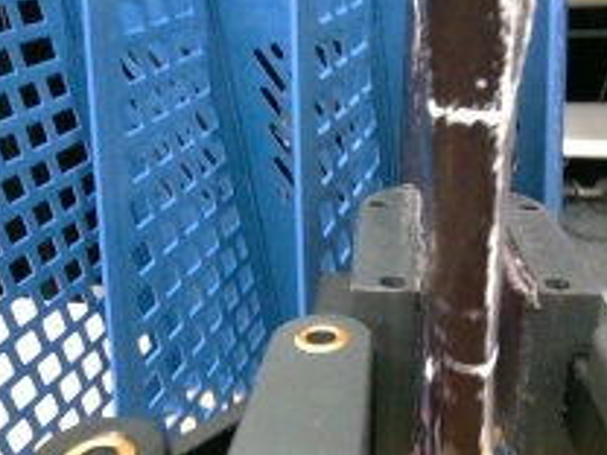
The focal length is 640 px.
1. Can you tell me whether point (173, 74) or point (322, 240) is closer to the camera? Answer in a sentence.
Of point (173, 74) and point (322, 240), the one in front from the camera's view is point (322, 240).
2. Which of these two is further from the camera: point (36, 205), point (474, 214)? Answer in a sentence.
Checking point (36, 205) against point (474, 214), the farther from the camera turns out to be point (36, 205).
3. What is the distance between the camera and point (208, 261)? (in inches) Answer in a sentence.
The picture puts point (208, 261) at a depth of 12.7 inches.
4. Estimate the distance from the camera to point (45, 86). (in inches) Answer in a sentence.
The z-distance from the camera to point (45, 86) is 13.3 inches.
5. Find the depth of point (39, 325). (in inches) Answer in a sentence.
The z-distance from the camera to point (39, 325) is 13.2 inches.
